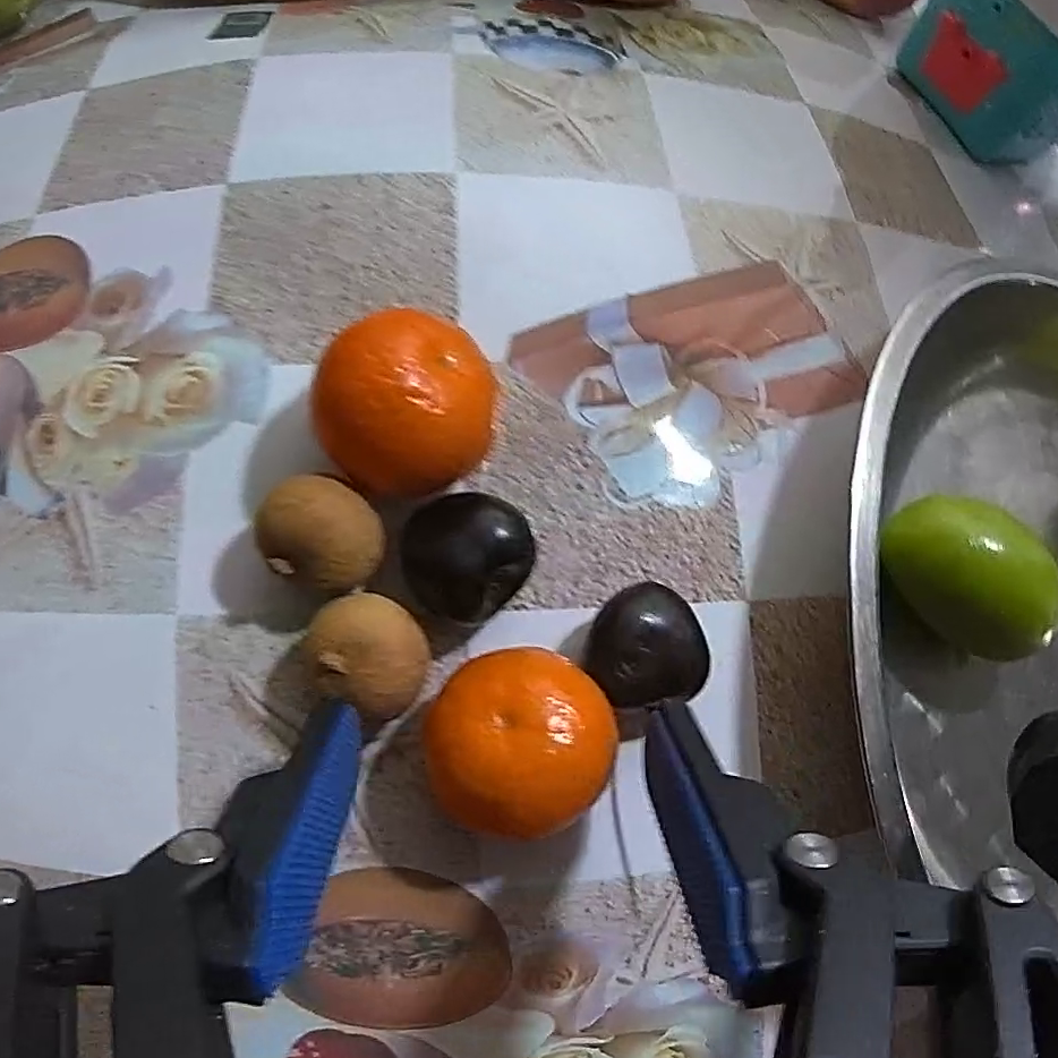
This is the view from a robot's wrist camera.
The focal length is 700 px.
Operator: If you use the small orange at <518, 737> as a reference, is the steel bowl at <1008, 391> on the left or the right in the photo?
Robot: right
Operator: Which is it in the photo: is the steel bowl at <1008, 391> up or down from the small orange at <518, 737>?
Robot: up
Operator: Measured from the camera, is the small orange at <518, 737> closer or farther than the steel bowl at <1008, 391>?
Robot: closer
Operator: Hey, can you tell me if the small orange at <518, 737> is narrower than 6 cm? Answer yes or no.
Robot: Yes
